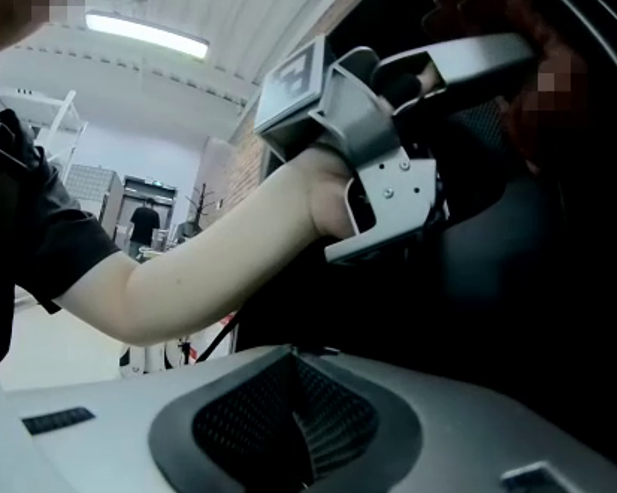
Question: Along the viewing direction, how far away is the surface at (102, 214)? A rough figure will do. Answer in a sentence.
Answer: The surface at (102, 214) appears at a camera distance of 228 centimeters.

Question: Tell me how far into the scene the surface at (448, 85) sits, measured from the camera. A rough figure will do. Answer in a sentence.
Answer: The estimated depth of the surface at (448, 85) from the camera is 9 centimeters.

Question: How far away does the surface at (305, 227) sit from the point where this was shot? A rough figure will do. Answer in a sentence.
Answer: The surface at (305, 227) has a depth from the camera of 16 centimeters.

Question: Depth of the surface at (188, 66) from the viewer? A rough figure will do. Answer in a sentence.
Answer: The distance from the camera to the surface at (188, 66) is 188 centimeters.

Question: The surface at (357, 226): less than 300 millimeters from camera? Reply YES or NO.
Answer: YES

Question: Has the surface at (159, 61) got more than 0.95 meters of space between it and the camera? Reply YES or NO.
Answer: YES

